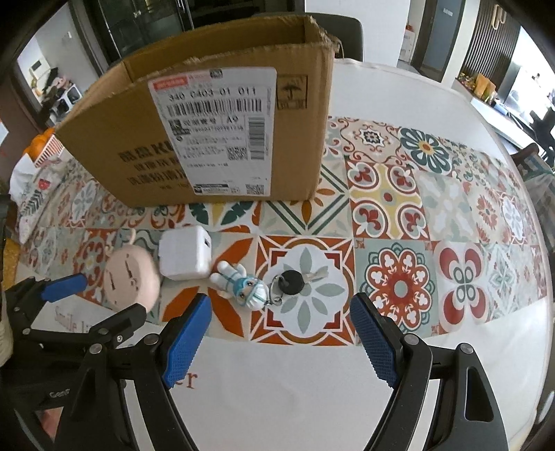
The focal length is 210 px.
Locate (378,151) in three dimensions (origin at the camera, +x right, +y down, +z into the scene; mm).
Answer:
(126, -113, 239)

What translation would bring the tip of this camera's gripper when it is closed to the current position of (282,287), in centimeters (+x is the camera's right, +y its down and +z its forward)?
(0.0, 0.4, 5.0)

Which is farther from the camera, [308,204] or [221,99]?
[308,204]

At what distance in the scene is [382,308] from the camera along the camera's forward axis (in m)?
0.169

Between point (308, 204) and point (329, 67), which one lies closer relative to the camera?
point (329, 67)

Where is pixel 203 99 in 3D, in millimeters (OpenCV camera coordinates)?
(-45, -81, 99)

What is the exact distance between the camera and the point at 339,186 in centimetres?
21.9

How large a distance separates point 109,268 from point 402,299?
0.281 metres

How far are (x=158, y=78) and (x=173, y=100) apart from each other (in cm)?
1.9

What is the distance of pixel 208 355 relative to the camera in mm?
161

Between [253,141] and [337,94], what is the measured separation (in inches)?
10.53

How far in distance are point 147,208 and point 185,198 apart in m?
0.066

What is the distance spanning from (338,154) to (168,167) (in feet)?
0.617

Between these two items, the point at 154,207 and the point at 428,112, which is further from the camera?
the point at 428,112

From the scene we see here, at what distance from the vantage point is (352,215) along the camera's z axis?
0.674 feet

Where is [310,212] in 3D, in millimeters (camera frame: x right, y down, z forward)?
(30, -26, 208)

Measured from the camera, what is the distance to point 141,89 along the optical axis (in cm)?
8.3

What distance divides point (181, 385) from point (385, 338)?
18.2cm

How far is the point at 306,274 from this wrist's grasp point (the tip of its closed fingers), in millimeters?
60

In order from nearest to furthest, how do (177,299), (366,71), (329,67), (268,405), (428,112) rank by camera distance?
1. (329,67)
2. (268,405)
3. (177,299)
4. (428,112)
5. (366,71)

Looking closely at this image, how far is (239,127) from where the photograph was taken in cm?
12.3

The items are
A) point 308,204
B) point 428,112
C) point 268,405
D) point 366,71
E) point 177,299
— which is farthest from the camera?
point 366,71

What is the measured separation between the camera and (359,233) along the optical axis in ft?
0.648

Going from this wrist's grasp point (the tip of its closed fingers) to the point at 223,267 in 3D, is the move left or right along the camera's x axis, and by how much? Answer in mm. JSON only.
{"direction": "left", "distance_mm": 49}

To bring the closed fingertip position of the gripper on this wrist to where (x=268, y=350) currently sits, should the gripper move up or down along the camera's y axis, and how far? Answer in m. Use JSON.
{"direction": "down", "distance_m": 0.057}

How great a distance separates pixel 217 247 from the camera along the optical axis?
0.200 m

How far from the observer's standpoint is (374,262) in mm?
186
